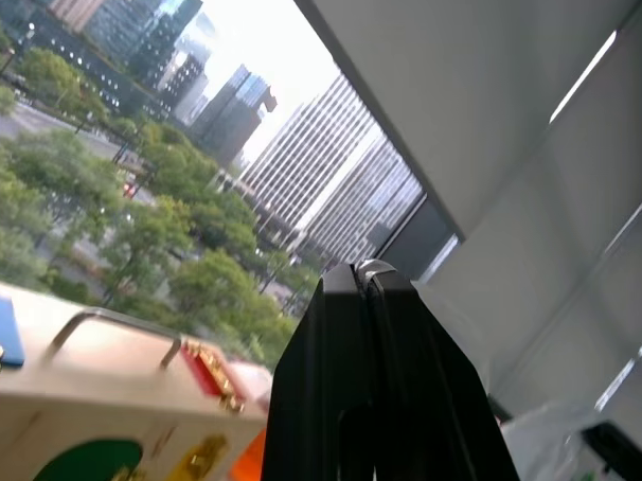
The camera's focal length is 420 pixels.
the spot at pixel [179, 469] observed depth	365 mm
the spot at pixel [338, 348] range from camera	68 mm
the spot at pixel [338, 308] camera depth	77 mm
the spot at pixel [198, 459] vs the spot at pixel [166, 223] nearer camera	the spot at pixel [198, 459]
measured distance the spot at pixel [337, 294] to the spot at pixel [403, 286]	13 mm
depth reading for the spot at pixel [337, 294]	81 mm
